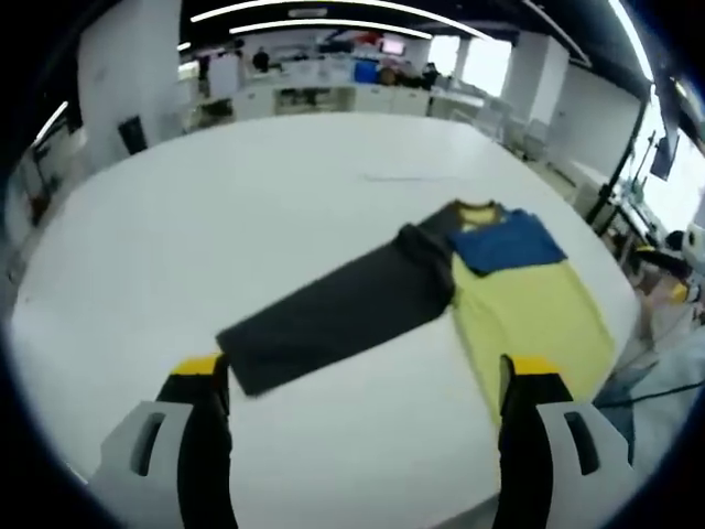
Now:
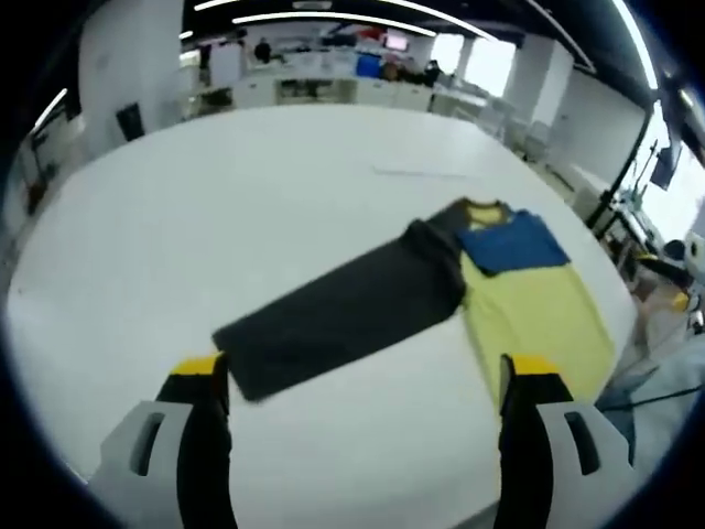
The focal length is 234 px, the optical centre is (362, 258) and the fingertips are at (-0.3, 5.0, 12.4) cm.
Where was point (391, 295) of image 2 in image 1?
[382, 297]
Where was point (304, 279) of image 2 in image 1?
[300, 283]
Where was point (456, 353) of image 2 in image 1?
[446, 352]
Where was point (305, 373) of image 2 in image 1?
[303, 368]
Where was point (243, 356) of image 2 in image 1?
[243, 355]
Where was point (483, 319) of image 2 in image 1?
[473, 318]
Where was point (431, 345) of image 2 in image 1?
[420, 344]
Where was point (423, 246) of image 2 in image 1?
[414, 250]
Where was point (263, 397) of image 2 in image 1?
[263, 391]
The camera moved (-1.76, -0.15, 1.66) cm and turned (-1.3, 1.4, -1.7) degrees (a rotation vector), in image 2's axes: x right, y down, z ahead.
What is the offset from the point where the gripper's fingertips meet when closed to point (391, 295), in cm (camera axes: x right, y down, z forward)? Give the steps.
In image 1: (382, 297)
Lens distortion: small
Corrected for the turn = (382, 297) rotated by (1.3, -1.4, 1.7) degrees = (375, 292)
Shift in x = 375 − 391 = -16 px
Pixels from centre = 375 − 362 = 13 px
Depth = (focal length × move right − pixels from centre × move ahead) ÷ shift = (234 × (-1.76) − 13 × 1.66) ÷ (-16) = (-411.84 − 21.58) ÷ (-16) = -433.42 ÷ (-16) = 27.1 cm
Right of the camera ≈ 3.5 cm
Down from the camera ≈ 4.4 cm
From the fingertips = (right, down, depth) − fingertips = (3.5, 4.4, 27.1) − (-0.3, 5.0, 12.4) = (3.8, -0.6, 14.7) cm
Between the fingers? no
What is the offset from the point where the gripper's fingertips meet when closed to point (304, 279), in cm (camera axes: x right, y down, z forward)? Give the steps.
In image 1: (300, 283)
Lens distortion: small
Corrected for the turn = (300, 283) rotated by (1.3, -1.4, 1.7) degrees = (293, 276)
Shift in x = 293 − 304 = -11 px
Pixels from centre = 293 − 362 = -69 px
Depth = (focal length × move right − pixels from centre × move ahead) ÷ shift = (234 × (-1.76) − (-69) × 1.66) ÷ (-11) = (-411.84 − (-114.54)) ÷ (-11) = -297.3 ÷ (-11) = 27.0 cm
Right of the camera = (x − centre x) × depth ÷ focal length = (304 − 362) × 27.0 ÷ 234 = -6.7 cm
Down from the camera = (y − centre y) × depth ÷ focal length = (279 − 258) × 27.0 ÷ 234 = 2.4 cm
From the fingertips = (right, down, depth) − fingertips = (-6.7, 2.4, 27.0) − (-0.3, 5.0, 12.4) = (-6.4, -2.6, 14.6) cm
Between the fingers? no
